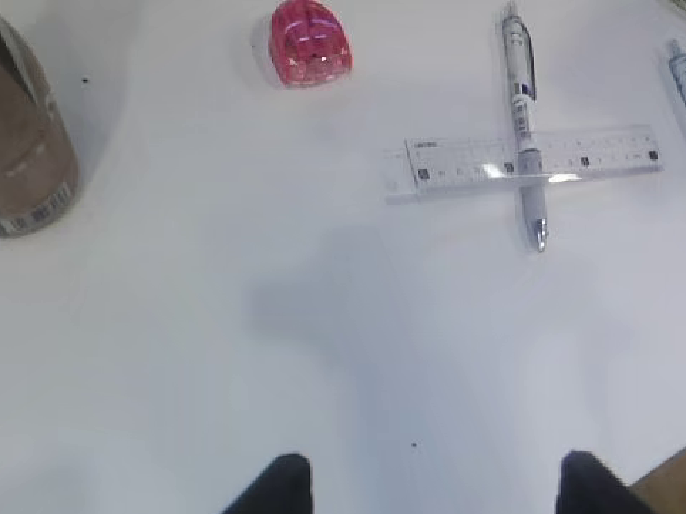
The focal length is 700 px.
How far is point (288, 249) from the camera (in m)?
0.332
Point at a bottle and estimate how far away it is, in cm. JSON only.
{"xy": [22, 163], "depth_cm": 25.4}
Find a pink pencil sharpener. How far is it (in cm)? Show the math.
Location: (306, 43)
Opposite edges: (269, 50), (343, 32)
Apparent size = sqrt((343 - 269)**2 + (50 - 32)**2) = 76 px
True size ~ 3.8 cm
Distance = focal length * true size / apparent size = 700 * 3.8 / 76 = 35.0 cm
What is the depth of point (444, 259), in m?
0.352
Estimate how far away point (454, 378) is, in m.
0.336
